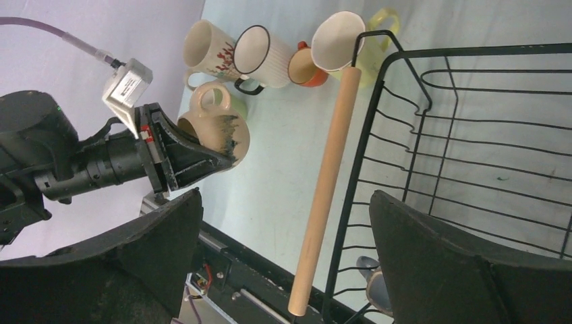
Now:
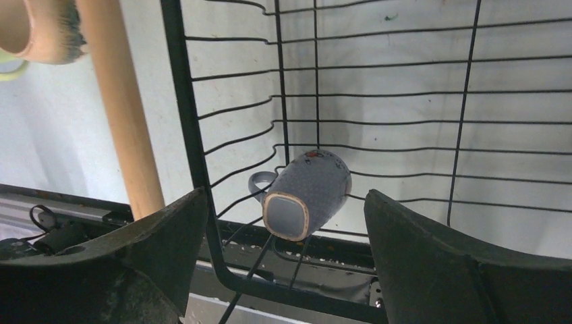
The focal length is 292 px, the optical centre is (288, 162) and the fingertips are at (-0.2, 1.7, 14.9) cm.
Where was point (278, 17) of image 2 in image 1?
[415, 155]
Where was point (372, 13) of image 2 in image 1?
[487, 172]
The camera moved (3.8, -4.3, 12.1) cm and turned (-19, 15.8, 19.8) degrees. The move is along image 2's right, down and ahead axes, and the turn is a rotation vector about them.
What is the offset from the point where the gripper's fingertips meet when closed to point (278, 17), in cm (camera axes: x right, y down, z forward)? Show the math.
Same point in image 1: (415, 155)
Lens distortion: small
Without the rotation = (415, 155) rotated by (19, -15.8, -19.8) degrees = (308, 29)
Shift in x = 308 - 278 = 30 px
Pixels from centre = 308 - 288 = 20 px
Depth = (focal length × move right - pixels from centre × move ahead) / shift = (292 × 3.8 - 20 × 12.1) / 30 = (1109.6 - 242) / 30 = 867.6 / 30 = 28.9 cm
Right of the camera = (x - centre x) × depth / focal length = (278 - 288) × 28.9 / 292 = -1.0 cm
Down from the camera = (y - centre y) × depth / focal length = (17 - 162) × 28.9 / 292 = -14.4 cm
Offset = (right, down, depth) - fingertips = (-1.0, -14.4, 28.9) - (-0.2, 1.7, 14.9) = (-0.8, -16.1, 14.0) cm
Between the fingers? no
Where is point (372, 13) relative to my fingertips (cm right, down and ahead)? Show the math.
Same point in image 1: (487, 172)
Lens distortion: small, but the parallax is too slight for a reliable depth
Depth by eye ≈ 27.0 cm
Right of the camera = (x - centre x) × depth / focal length = (372 - 288) × 27.0 / 292 = 7.8 cm
Down from the camera = (y - centre y) × depth / focal length = (13 - 162) × 27.0 / 292 = -13.8 cm
Offset = (right, down, depth) - fingertips = (7.8, -13.8, 27.0) - (-0.2, 1.7, 14.9) = (8.0, -15.5, 12.1) cm
Between the fingers? no
